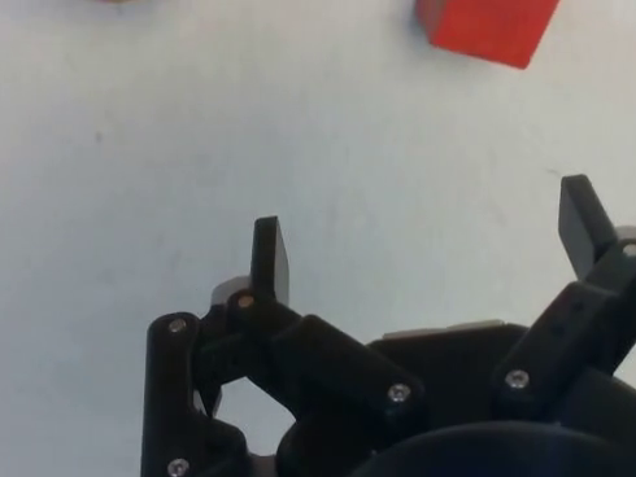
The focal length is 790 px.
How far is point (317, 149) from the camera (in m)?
0.440
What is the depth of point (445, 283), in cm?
51.0
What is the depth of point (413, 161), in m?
0.450
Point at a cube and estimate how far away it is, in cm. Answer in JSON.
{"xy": [486, 27], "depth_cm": 35.1}
